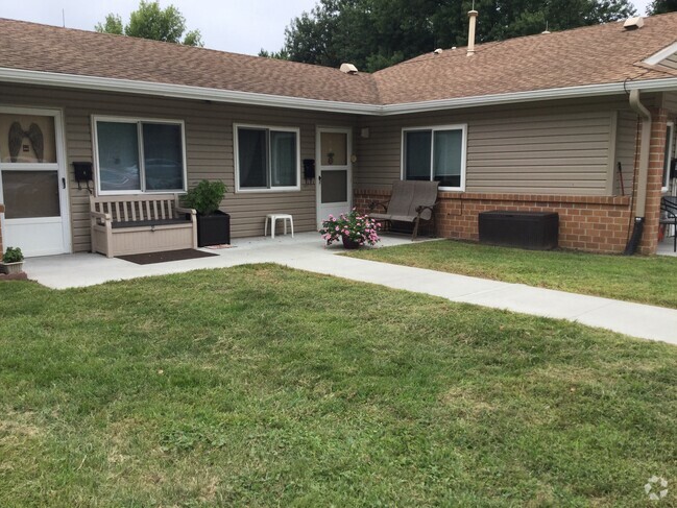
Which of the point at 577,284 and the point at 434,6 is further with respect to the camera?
the point at 434,6

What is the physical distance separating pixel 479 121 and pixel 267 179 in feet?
12.5

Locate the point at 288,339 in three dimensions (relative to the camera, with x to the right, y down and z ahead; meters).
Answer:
(-0.36, 0.62, 4.15)

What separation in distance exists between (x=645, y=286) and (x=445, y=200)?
4735mm

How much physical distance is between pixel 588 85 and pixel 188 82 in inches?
224

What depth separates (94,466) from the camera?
2481 millimetres

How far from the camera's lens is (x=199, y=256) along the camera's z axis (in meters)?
7.95

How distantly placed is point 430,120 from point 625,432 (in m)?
8.29

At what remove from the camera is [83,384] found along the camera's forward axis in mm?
3301

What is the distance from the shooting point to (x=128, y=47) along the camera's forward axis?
9450 mm

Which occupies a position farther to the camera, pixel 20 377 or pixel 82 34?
pixel 82 34

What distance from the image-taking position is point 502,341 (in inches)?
161

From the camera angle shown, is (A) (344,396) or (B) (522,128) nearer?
(A) (344,396)

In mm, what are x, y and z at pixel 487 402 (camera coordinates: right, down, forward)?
(808, 803, 3116)

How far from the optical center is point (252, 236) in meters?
10.2

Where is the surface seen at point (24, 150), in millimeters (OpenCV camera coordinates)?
(-4181, -1375, 7652)

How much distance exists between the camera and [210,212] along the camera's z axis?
29.5ft

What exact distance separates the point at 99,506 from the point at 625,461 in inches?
85.9

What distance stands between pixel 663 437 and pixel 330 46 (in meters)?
32.4

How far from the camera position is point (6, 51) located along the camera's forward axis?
731cm

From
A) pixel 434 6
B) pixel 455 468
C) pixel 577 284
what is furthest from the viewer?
pixel 434 6

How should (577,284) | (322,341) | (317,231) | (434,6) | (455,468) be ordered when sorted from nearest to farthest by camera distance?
(455,468) < (322,341) < (577,284) < (317,231) < (434,6)

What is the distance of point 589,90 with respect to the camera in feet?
25.7
